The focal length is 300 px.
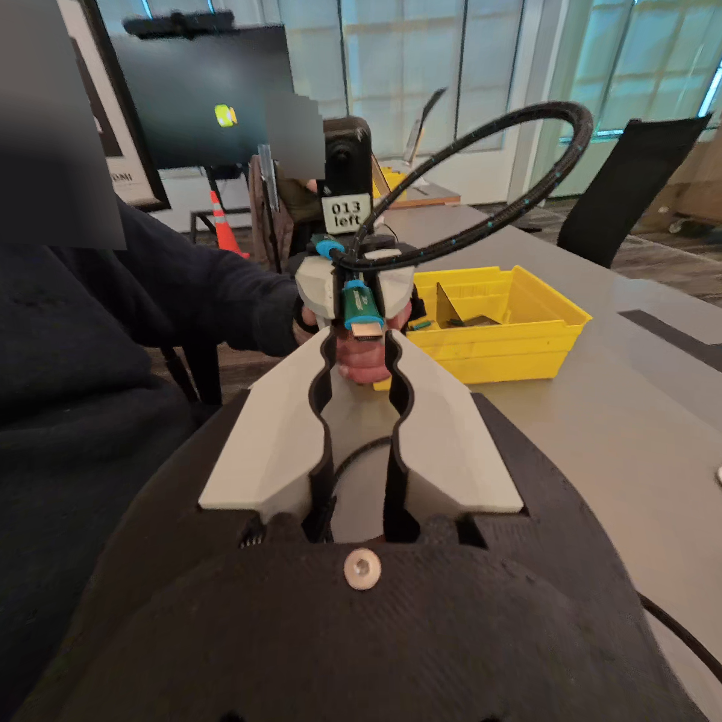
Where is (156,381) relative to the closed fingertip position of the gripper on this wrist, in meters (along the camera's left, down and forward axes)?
(0.200, 0.035, 0.144)

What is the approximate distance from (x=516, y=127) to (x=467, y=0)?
1.554 metres

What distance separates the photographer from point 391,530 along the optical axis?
287 mm

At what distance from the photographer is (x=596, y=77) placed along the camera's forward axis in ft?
12.781

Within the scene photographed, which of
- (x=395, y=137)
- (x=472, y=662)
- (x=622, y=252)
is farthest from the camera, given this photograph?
(x=395, y=137)

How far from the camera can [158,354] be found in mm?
1653

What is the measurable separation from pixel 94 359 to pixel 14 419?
6.0 centimetres

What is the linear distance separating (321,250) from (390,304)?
0.081m

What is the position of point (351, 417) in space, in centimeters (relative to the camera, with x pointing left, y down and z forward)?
(1.3, 7.7, 41.2)

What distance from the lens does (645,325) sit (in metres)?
0.543

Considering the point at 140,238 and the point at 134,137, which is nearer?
the point at 140,238

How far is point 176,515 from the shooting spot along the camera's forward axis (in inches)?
2.38

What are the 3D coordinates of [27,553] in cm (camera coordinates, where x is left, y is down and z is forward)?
(17.5, 10.1, 15.9)

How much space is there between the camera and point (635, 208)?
928 mm

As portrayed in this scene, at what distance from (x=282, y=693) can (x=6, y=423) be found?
0.249m

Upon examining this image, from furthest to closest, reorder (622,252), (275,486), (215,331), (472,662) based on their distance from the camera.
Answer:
(622,252), (215,331), (275,486), (472,662)

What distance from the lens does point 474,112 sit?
4.283 meters

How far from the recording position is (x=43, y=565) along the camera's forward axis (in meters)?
0.162

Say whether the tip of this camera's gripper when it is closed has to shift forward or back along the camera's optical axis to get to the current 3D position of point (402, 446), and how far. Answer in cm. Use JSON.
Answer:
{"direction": "back", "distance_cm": 7.6}

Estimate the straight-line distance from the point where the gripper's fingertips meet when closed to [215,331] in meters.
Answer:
0.323

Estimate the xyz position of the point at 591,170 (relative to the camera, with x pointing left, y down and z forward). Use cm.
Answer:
(-334.9, -276.9, 440.4)

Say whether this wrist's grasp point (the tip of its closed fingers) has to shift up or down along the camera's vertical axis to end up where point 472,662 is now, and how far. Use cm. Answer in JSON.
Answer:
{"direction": "down", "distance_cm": 5.5}

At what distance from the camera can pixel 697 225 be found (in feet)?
10.126

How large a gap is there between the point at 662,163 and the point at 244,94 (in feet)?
11.044

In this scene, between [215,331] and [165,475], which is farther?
[215,331]

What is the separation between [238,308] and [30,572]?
28.1 centimetres

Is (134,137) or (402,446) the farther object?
(134,137)
